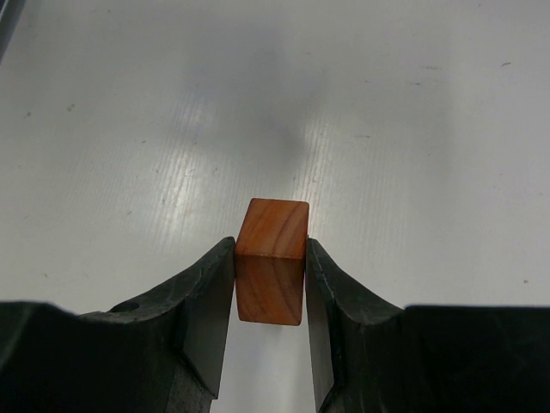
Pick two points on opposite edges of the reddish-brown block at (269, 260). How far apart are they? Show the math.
True span: about 5.7 cm
Opposite edges: (265, 323), (274, 200)
Apparent span = sqrt((274 - 265)^2 + (323 - 200)^2) = 123 px
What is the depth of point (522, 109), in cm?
36.2
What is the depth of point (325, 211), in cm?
32.5
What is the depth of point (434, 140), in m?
0.348
